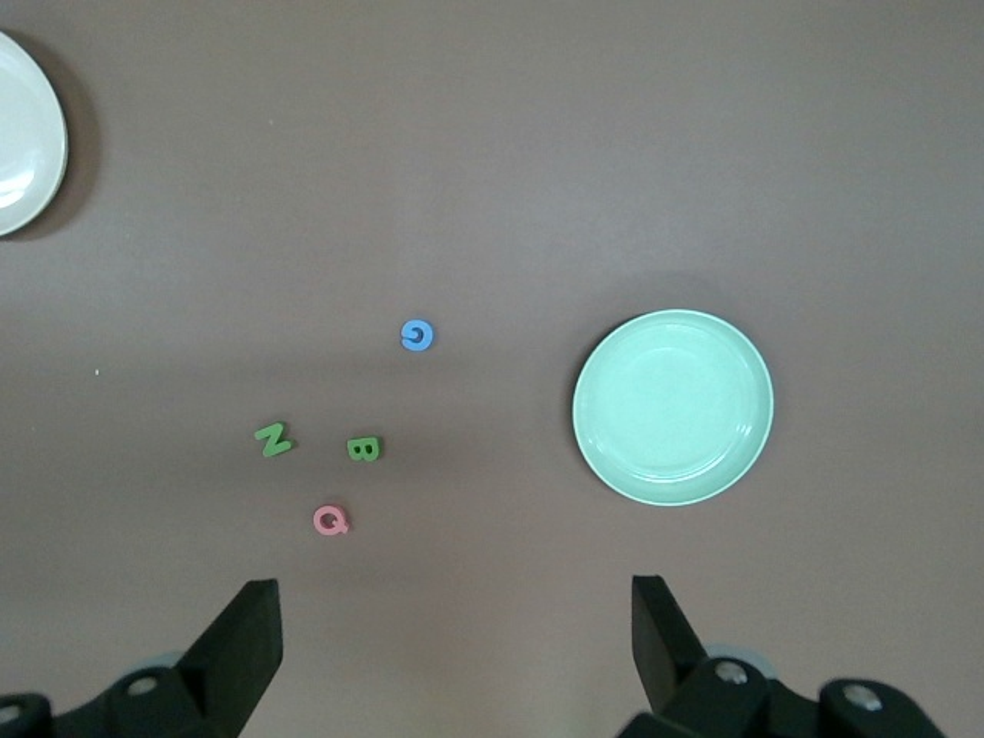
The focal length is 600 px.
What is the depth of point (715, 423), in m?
0.60
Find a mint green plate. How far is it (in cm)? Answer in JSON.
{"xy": [674, 391], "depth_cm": 60.1}
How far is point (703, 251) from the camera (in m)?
0.58
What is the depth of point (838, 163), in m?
0.57
